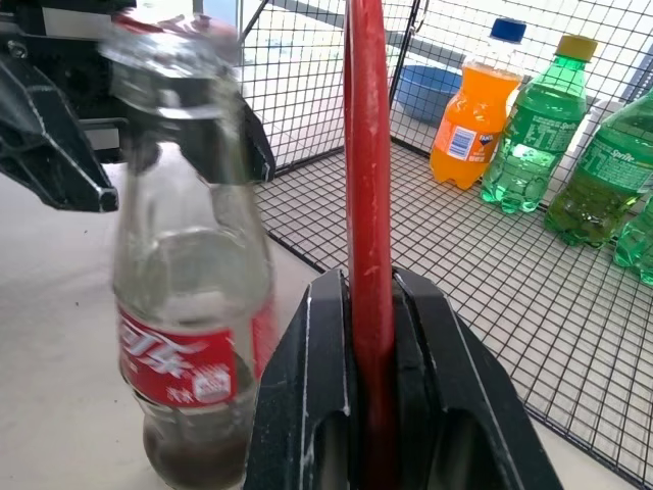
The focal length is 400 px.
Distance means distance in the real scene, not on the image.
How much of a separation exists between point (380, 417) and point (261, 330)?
8.4 cm

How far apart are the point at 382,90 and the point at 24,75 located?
0.094m

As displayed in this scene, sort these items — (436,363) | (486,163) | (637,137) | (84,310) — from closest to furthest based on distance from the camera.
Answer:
(436,363) < (84,310) < (637,137) < (486,163)

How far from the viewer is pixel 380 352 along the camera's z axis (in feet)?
0.207

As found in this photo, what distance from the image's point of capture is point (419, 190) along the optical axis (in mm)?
418

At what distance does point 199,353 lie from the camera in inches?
4.90

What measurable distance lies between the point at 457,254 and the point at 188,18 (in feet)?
0.945

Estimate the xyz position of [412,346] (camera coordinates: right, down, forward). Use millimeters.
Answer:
(15, 16, 65)

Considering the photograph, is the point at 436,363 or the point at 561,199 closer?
the point at 436,363

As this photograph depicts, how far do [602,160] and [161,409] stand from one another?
1.204 ft

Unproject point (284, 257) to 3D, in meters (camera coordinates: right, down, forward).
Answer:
(-0.028, 0.010, 0.301)

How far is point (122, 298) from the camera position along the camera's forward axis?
120 millimetres

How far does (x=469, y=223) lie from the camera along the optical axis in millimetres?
383

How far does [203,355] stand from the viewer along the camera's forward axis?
12.5cm

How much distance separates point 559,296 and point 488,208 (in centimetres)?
12.2

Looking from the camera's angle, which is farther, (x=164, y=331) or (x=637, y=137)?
(x=637, y=137)

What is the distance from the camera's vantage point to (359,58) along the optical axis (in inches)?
2.39

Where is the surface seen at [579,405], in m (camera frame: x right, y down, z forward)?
(0.155, 0.097, 0.239)

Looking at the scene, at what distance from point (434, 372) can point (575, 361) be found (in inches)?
10.37

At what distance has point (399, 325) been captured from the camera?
0.227ft

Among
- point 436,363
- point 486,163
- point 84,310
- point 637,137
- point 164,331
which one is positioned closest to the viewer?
point 436,363

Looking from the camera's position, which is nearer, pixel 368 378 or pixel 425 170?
pixel 368 378

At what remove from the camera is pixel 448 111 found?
399 millimetres
